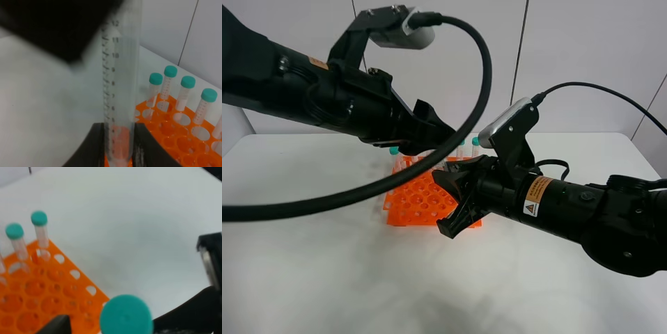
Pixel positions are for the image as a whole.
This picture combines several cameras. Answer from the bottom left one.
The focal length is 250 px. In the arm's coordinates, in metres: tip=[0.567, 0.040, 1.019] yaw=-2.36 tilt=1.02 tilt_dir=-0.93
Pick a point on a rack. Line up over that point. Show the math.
Rack: pixel (24, 310)
Where the gripper would land: (143, 331)
Gap right in the picture: about -0.104 m
Gap up in the picture: about 0.101 m
Picture right, in the arm's axes = (cos(yaw), sin(yaw)) = (cos(-2.36), sin(-2.36)) = (-0.710, -0.704)
Picture up, in the arm's axes = (-sin(yaw), cos(yaw)) = (0.704, -0.710)
Move = gap right * picture right + gap up * picture up = -0.104 * (-0.710, -0.704) + 0.101 * (0.704, -0.710) = (0.145, 0.002) m
New position = tip + move = (0.567, 0.040) + (0.145, 0.002) = (0.712, 0.042) m
Length of the move = sqrt(0.145^2 + 0.002^2) = 0.145 m
Lined up before the move (within 0.02 m)? 0.145 >= 0.02, so no
